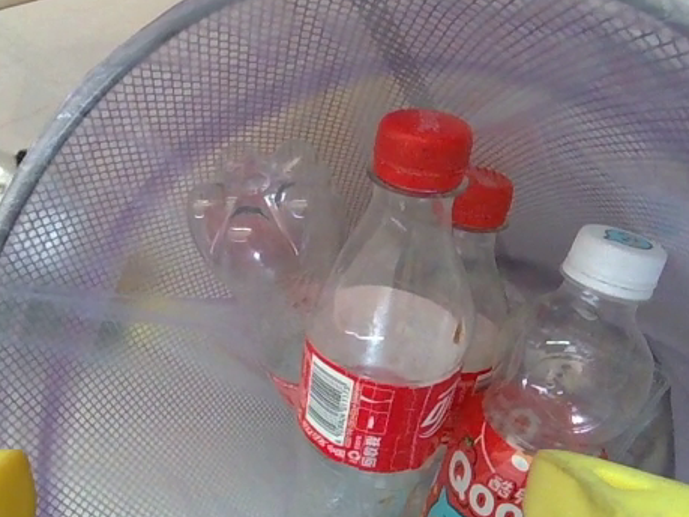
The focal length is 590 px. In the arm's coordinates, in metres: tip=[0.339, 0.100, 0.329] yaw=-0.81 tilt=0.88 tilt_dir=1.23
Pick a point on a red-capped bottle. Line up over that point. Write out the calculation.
Red-capped bottle: at (386, 361)
Where the gripper would land: (480, 461)
Error right in the picture ≈ -0.016 m
Error up in the picture ≈ 0.034 m
Picture right, in the arm's axes = (cos(yaw), sin(yaw)) = (cos(-0.81), sin(-0.81)) = (0.689, -0.724)
Picture up, in the arm's axes = (-sin(yaw), cos(yaw)) = (0.724, 0.689)
Move = error right × picture right + error up × picture up = -0.016 × (0.689, -0.724) + 0.034 × (0.724, 0.689) = (0.014, 0.035) m
New position = tip + move = (0.339, 0.100) + (0.014, 0.035) = (0.353, 0.135) m
Distance to move = √(0.014² + 0.035²) = 0.038 m
Lined up to begin with (within 0.02 m)? 0.038 ≥ 0.02, so no
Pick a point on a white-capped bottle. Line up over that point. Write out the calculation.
White-capped bottle: at (583, 361)
Where the gripper would land: (480, 461)
Error right in the picture ≈ 0.042 m
Error up in the picture ≈ 0.036 m
Picture right, in the arm's axes = (cos(yaw), sin(yaw)) = (cos(-0.81), sin(-0.81)) = (0.689, -0.724)
Picture up, in the arm's axes = (-sin(yaw), cos(yaw)) = (0.724, 0.689)
Move = error right × picture right + error up × picture up = 0.042 × (0.689, -0.724) + 0.036 × (0.724, 0.689) = (0.055, -0.006) m
New position = tip + move = (0.339, 0.100) + (0.055, -0.006) = (0.394, 0.094) m
Distance to move = √(0.055² + (-0.006)²) = 0.055 m
Lined up to begin with (within 0.02 m)? 0.055 ≥ 0.02, so no
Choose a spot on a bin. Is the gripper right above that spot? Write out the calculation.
Bin: at (95, 361)
Where the gripper would land: (480, 461)
Error right in the picture ≈ -0.142 m
Error up in the picture ≈ 0.040 m
Picture right, in the arm's axes = (cos(yaw), sin(yaw)) = (cos(-0.81), sin(-0.81)) = (0.689, -0.724)
Picture up, in the arm's axes = (-sin(yaw), cos(yaw)) = (0.724, 0.689)
Move = error right × picture right + error up × picture up = -0.142 × (0.689, -0.724) + 0.040 × (0.724, 0.689) = (-0.069, 0.130) m
New position = tip + move = (0.339, 0.100) + (-0.069, 0.130) = (0.270, 0.230) m
Distance to move = √((-0.069)² + 0.130²) = 0.147 m
Lined up (within 0.02 m)? 0.147 ≥ 0.02, so no
